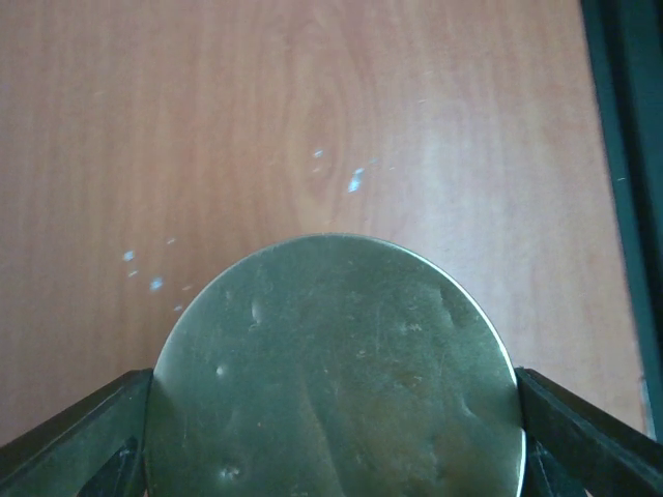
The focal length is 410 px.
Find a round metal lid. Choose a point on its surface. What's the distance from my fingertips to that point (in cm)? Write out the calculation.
Where the fingertips would meet: at (330, 396), depth ≈ 9.5 cm
Round metal lid: at (333, 368), depth ≈ 8.8 cm
Forward = object depth − fingertip depth = 8.8 − 9.5 = -0.7 cm
Right of the fingertips ≈ 0.0 cm
Down from the fingertips ≈ -0.9 cm
Distance = √(forward² + right² + down²) = √((-0.7)² + 0.0² + (-0.9)²) = 1.1 cm
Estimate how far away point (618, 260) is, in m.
0.176
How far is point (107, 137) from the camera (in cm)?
16.1
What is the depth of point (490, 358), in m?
0.087
